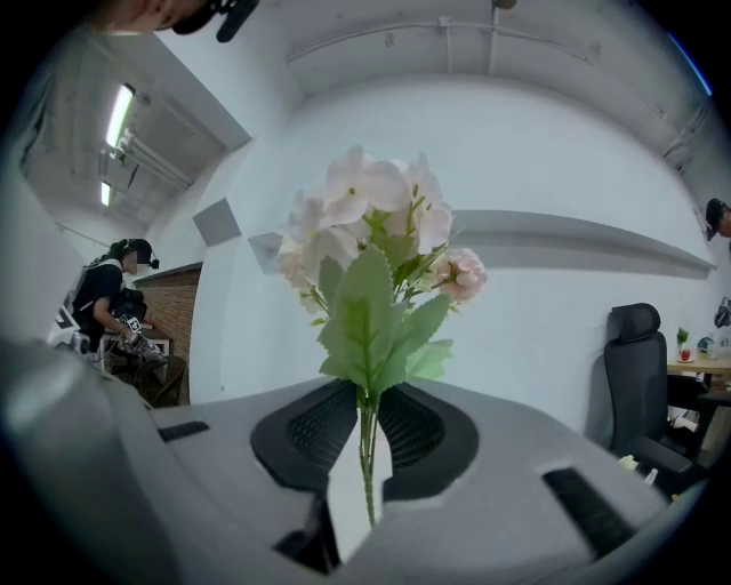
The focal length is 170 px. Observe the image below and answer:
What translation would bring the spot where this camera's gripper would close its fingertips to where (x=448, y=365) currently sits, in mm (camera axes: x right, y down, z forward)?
(305, 233, 461)

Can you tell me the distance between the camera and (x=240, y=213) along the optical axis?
2.367ft

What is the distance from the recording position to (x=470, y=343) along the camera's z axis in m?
0.57

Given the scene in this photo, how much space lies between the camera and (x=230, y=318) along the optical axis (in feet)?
2.22

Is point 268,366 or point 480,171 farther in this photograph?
point 268,366

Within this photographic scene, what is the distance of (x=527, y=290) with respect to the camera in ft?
1.79

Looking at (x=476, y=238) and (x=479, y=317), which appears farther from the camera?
(x=476, y=238)

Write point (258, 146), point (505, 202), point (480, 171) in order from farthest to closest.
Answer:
point (258, 146)
point (480, 171)
point (505, 202)

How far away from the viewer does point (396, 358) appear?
2.95 inches

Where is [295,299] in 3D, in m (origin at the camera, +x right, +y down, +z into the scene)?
(-0.353, 0.062, 0.808)

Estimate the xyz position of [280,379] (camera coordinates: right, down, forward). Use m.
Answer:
(-0.422, 0.451, 0.728)

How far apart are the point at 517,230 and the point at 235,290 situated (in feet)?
4.29

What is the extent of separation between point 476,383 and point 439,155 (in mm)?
927

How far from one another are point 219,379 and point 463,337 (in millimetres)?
1057

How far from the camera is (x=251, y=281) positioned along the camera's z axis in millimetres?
807

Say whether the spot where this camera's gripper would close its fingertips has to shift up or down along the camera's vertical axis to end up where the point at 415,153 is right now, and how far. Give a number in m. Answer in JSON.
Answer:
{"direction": "up", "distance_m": 0.642}

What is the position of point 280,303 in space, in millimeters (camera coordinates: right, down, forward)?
(-446, 83, 829)

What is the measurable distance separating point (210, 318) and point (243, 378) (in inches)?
13.84

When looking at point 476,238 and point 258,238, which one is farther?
point 258,238

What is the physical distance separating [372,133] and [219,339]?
128.3cm

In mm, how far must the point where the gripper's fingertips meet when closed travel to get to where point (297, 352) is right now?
749

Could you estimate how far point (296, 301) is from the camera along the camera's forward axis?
0.80m

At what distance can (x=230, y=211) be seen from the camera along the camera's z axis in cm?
68.3

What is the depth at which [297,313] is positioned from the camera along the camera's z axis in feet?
2.58

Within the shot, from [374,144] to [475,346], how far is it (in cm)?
100.5

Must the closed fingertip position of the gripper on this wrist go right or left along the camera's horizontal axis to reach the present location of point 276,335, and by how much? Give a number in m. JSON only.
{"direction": "left", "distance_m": 0.445}

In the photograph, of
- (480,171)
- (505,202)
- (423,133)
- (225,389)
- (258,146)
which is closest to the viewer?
(505,202)
